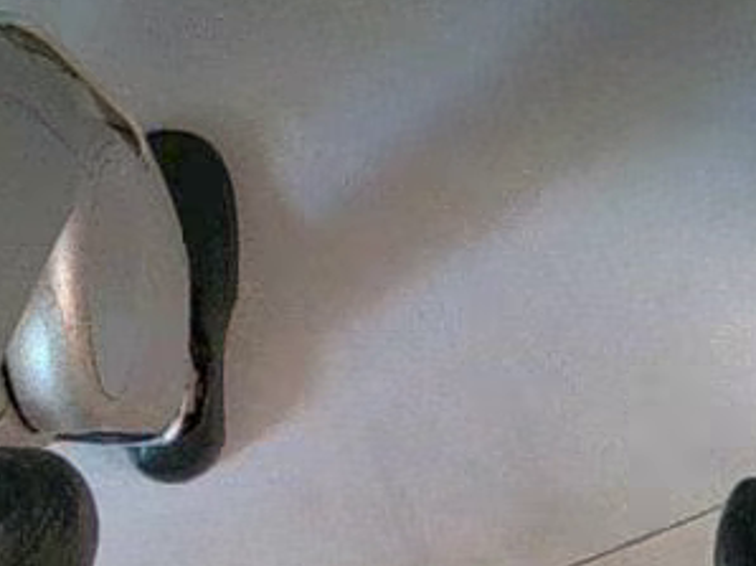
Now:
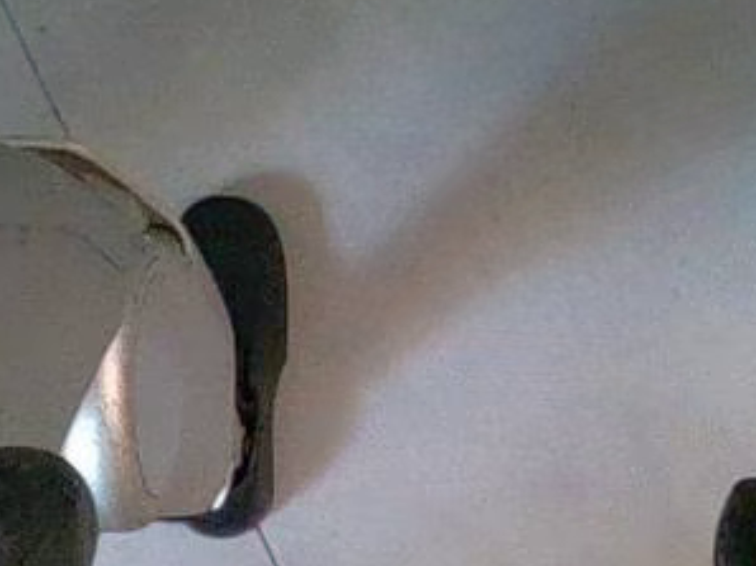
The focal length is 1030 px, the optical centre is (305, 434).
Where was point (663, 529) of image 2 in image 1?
[401, 548]
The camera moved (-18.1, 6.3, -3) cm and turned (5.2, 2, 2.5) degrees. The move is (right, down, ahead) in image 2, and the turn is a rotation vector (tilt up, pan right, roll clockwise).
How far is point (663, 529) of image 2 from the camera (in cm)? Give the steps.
Match in image 1: (401, 548)
Lens distortion: small
With the camera's turn undone = (401, 548) rotated by (-5.2, -2, -2.5) degrees = (373, 640)
Parallax in x = 373 - 663 = -290 px
Pixels from centre = 373 - 305 = 68 px
Depth = (focal length · move right - pixels from centre · move ahead) / parallax = (1030 · (-18.1) - 68 · (-3)) / (-290) = (-18643 - (-204)) / (-290) = -18439 / (-290) = 63.6 cm
